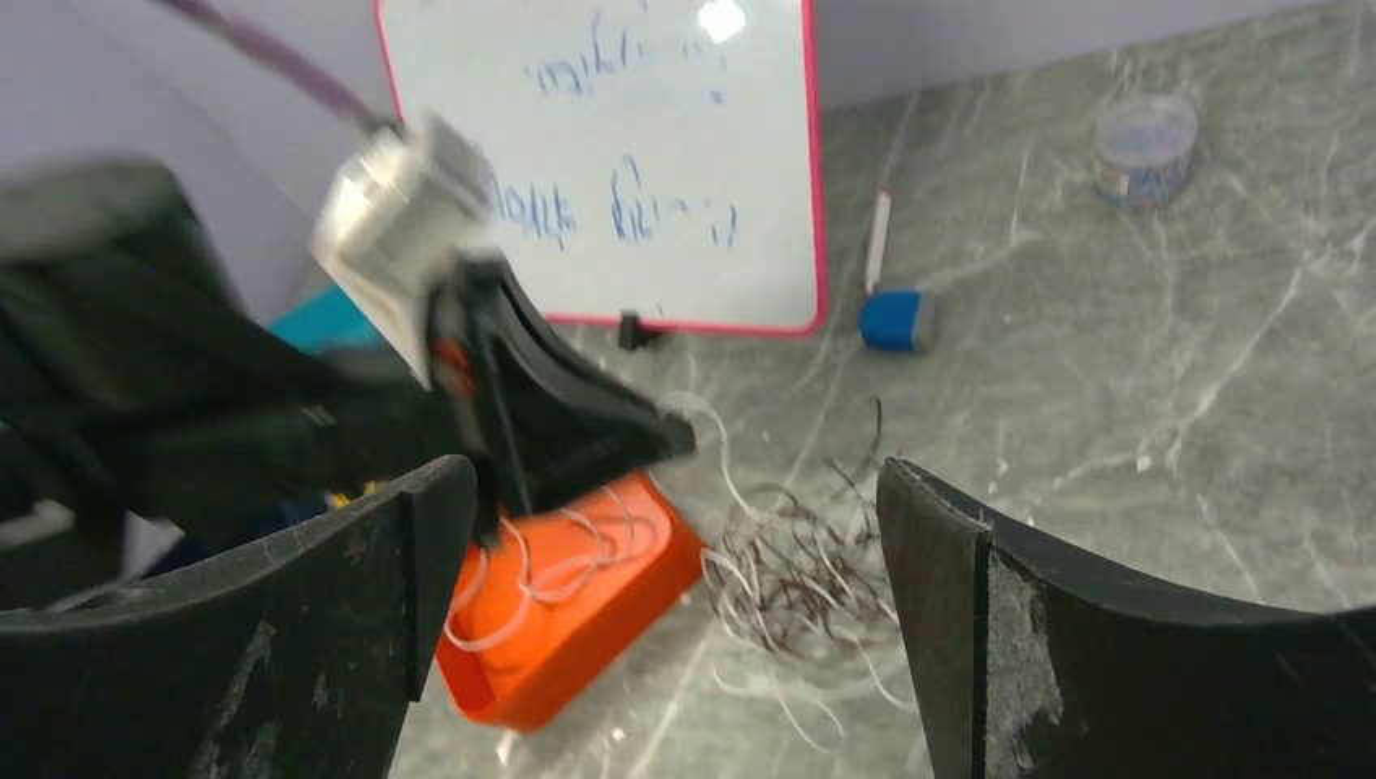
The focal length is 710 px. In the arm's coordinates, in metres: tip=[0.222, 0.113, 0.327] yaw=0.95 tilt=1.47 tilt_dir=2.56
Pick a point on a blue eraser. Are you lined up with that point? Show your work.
Blue eraser: pixel (901, 309)
Where the gripper would land if lowered vertically: (902, 714)
Error right in the image ≈ 0.045 m
Error up in the image ≈ 0.264 m
Image right, in the arm's axes = (cos(yaw), sin(yaw)) = (cos(0.95), sin(0.95)) = (0.582, 0.813)
Image up, in the arm's axes = (-sin(yaw), cos(yaw)) = (-0.813, 0.582)
Move = error right × image right + error up × image up = 0.045 × (0.582, 0.813) + 0.264 × (-0.813, 0.582) = (-0.188, 0.190) m
Goal = tip + move = (0.222, 0.113) + (-0.188, 0.190) = (0.034, 0.303) m
Distance to move = √((-0.188)² + 0.190²) = 0.267 m
Lined up (within 0.02 m)? 0.267 ≥ 0.02, so no
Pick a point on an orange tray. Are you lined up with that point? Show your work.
Orange tray: pixel (542, 661)
Where the gripper would land if lowered vertically: (902, 714)
Error right in the image ≈ -0.206 m
Error up in the image ≈ 0.034 m
Image right, in the arm's axes = (cos(yaw), sin(yaw)) = (cos(0.95), sin(0.95)) = (0.582, 0.813)
Image up, in the arm's axes = (-sin(yaw), cos(yaw)) = (-0.813, 0.582)
Move = error right × image right + error up × image up = -0.206 × (0.582, 0.813) + 0.034 × (-0.813, 0.582) = (-0.148, -0.148) m
Goal = tip + move = (0.222, 0.113) + (-0.148, -0.148) = (0.074, -0.035) m
Distance to move = √((-0.148)² + (-0.148)²) = 0.209 m
Lined up (within 0.02 m)? 0.209 ≥ 0.02, so no
